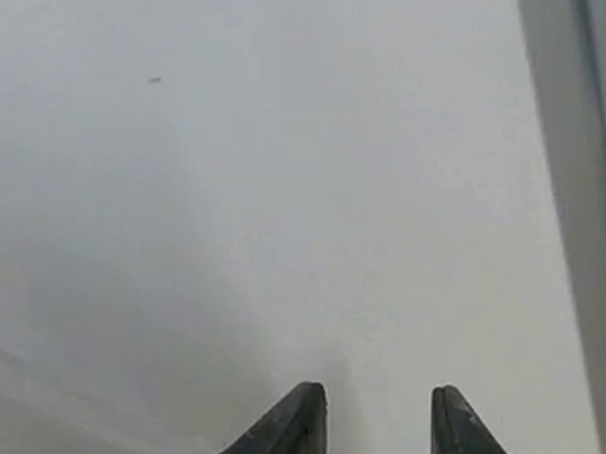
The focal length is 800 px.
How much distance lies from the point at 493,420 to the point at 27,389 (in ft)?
0.426

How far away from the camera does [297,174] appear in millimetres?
191

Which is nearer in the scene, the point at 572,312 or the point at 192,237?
the point at 192,237

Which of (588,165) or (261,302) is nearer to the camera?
(261,302)

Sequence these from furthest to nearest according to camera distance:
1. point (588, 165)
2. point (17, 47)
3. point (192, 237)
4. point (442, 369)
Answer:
point (588, 165), point (442, 369), point (192, 237), point (17, 47)

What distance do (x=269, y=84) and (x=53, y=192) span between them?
52 mm

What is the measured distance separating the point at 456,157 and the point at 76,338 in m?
0.105

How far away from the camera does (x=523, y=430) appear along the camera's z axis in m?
0.236

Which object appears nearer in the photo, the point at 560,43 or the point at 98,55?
the point at 98,55

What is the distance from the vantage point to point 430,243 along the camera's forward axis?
21.0 centimetres

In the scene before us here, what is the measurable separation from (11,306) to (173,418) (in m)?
0.044

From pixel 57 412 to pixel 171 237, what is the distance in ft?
0.143

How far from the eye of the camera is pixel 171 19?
17.3 centimetres

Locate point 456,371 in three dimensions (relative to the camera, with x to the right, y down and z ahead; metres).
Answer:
(0.043, 0.041, 0.221)

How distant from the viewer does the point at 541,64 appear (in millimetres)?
223

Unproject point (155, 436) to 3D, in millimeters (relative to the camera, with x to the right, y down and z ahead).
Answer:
(-33, 47, 182)

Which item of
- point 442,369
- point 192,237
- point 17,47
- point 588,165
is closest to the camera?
point 17,47

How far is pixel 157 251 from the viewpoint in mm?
178

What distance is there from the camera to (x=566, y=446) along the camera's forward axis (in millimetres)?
246

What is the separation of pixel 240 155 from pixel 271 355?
48mm

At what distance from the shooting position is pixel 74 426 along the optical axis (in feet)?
0.570

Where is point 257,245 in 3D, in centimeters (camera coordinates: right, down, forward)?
(-1.0, 0.5, 18.8)

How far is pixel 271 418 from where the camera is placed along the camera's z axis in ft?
0.403
